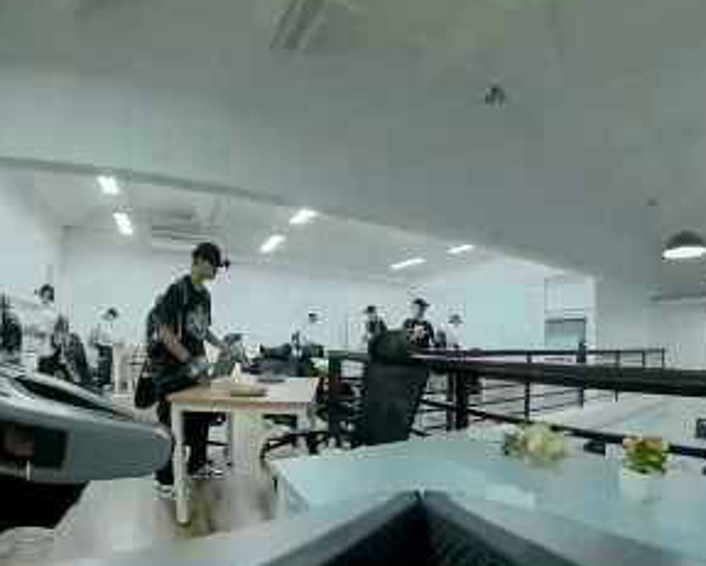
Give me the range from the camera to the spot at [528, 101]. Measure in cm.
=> 310.7 centimeters
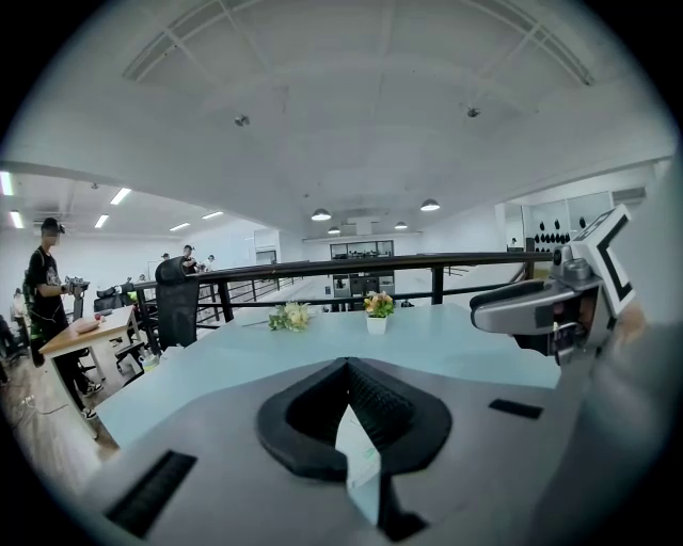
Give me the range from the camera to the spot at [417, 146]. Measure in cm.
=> 274.4 centimeters
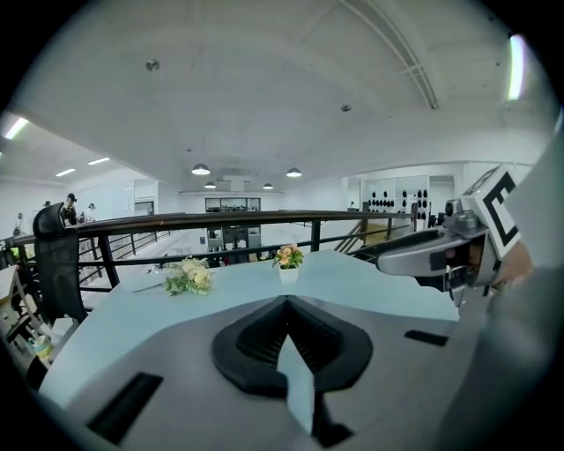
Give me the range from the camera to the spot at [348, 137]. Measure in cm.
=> 314.2 centimeters
